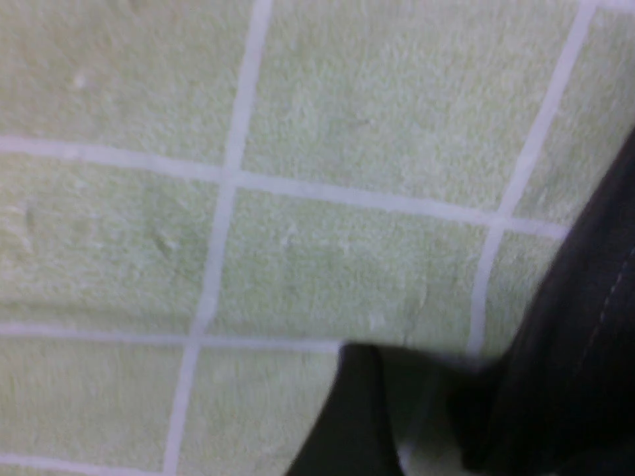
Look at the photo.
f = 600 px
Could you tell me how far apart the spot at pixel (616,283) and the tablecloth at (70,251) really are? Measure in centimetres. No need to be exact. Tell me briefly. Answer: The estimated distance from the tablecloth at (70,251) to the spot at pixel (616,283) is 9 cm.
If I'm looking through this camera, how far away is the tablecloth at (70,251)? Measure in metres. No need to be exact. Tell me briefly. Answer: The z-distance from the camera to the tablecloth at (70,251) is 0.10 m.
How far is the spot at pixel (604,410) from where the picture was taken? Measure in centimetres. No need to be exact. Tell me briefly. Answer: From the lens, the spot at pixel (604,410) is about 11 cm away.
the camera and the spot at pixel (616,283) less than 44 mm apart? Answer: no
